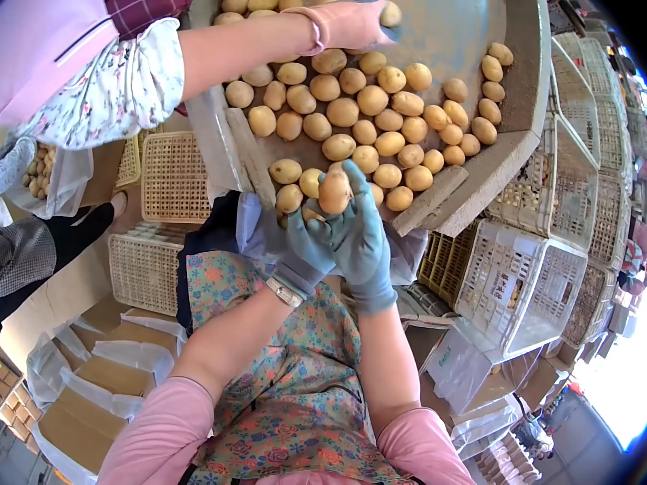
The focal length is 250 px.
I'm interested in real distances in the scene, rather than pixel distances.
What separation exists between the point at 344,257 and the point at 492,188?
0.873 ft

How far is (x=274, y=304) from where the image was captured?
0.374m

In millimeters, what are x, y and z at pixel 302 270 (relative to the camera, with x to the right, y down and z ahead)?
(-33, 43, 390)

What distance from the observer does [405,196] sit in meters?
0.403

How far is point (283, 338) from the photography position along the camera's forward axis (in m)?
0.557

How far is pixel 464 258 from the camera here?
2.609ft

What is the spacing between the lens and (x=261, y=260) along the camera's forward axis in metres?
0.536

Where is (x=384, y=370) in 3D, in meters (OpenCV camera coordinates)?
(0.096, 0.191, 0.335)

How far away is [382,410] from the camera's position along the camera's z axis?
1.079 feet

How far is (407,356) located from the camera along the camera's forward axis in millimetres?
334

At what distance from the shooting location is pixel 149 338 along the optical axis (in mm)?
725

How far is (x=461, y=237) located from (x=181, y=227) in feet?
4.025

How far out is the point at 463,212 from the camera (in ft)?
1.119

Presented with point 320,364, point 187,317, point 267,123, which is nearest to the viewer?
point 267,123

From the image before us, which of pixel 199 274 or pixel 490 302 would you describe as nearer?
pixel 199 274

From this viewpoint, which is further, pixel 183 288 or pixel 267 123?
pixel 183 288

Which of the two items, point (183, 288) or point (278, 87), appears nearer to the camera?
point (278, 87)

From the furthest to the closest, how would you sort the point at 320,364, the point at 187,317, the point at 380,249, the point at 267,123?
the point at 320,364
the point at 187,317
the point at 267,123
the point at 380,249

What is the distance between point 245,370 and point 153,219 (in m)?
0.738

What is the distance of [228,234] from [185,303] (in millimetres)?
193

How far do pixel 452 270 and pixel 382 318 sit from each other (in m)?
0.653

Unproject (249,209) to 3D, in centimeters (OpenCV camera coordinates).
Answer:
(-15.6, -7.0, 51.2)

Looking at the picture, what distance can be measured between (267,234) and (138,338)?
0.655 metres
